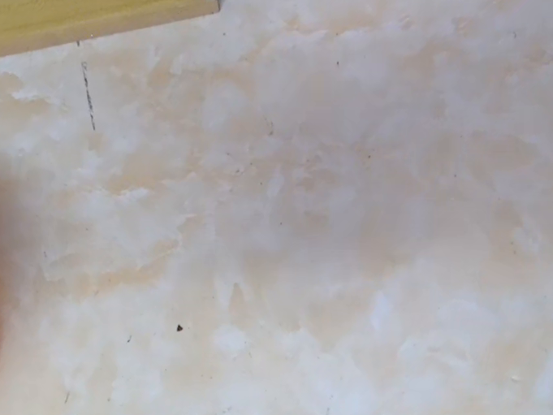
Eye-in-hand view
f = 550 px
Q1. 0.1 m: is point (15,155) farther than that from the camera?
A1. yes

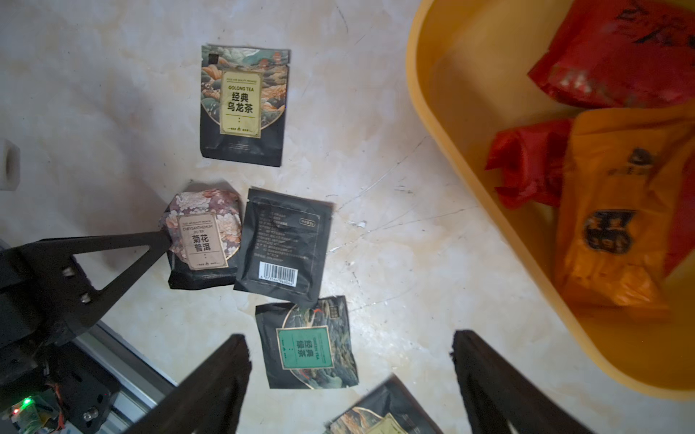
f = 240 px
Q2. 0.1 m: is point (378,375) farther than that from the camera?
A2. yes

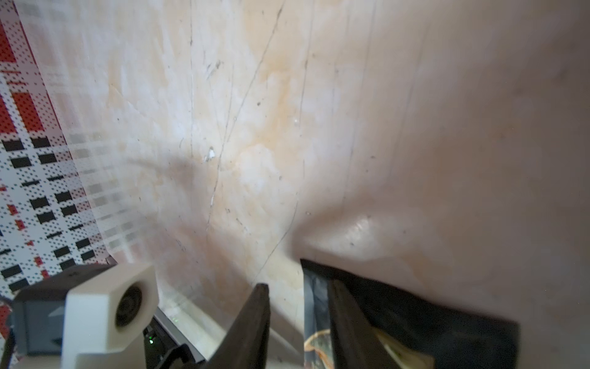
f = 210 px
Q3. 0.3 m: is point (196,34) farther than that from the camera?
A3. no

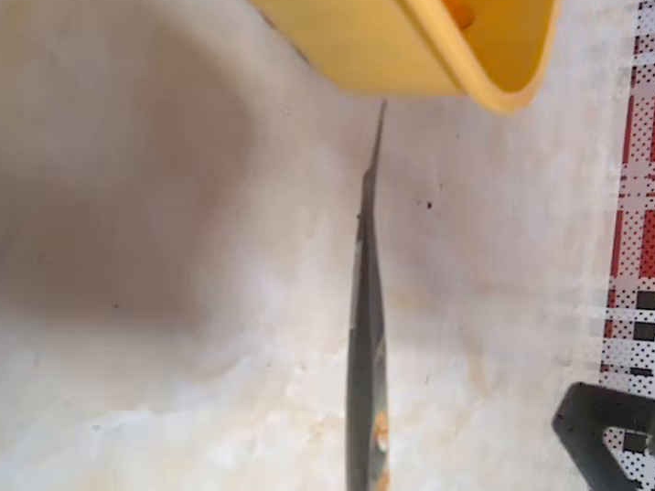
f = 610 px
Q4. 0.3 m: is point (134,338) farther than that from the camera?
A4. no

